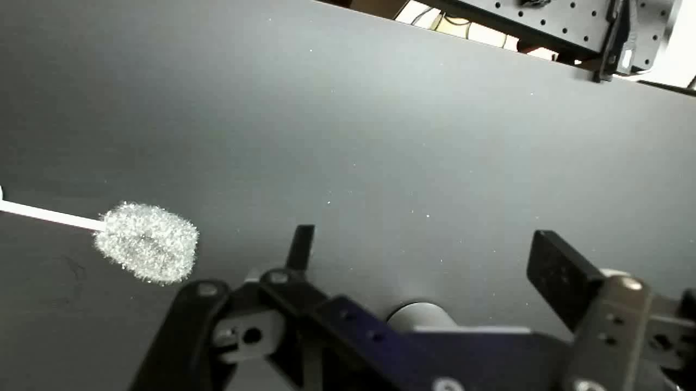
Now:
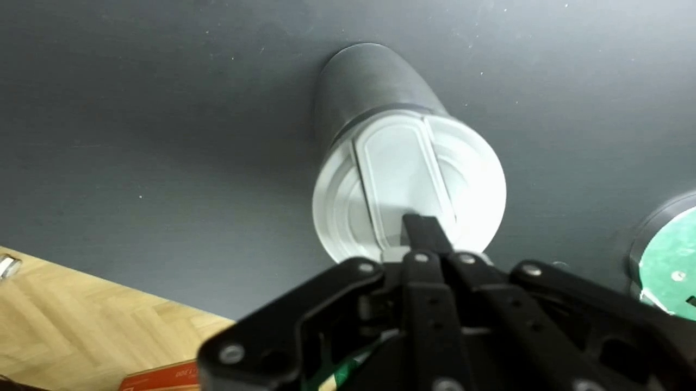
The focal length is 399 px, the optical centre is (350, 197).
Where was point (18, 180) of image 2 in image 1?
out of view
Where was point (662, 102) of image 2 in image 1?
[632, 269]
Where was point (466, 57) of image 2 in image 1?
[480, 288]
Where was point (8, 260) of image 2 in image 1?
out of view
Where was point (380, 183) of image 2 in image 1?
out of view
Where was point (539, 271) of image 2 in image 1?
on the gripper
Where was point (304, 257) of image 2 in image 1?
out of view
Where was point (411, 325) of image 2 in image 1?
on the gripper
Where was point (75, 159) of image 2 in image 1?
out of view
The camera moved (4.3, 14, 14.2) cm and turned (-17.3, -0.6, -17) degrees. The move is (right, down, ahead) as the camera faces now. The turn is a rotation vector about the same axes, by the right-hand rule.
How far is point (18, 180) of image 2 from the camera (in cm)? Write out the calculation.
Same point in image 1: out of view, so can't triangulate
Depth ≈ 41.3 cm
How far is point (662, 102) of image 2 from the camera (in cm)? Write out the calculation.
Same point in image 1: (632, 269)
Lens distortion: small
With the camera's turn undone = (632, 269) rotated by (17.3, 0.6, 17) degrees = (612, 227)
Disparity in y = 227 - 102 = 125 px
Pixels from centre = 227 - 197 = 30 px
Depth = (focal length · move down - pixels from centre · move ahead) / disparity = (399 · 14 - 30 · 14.2) / 125 = (5586 - 426) / 125 = 5160 / 125 = 41.3 cm
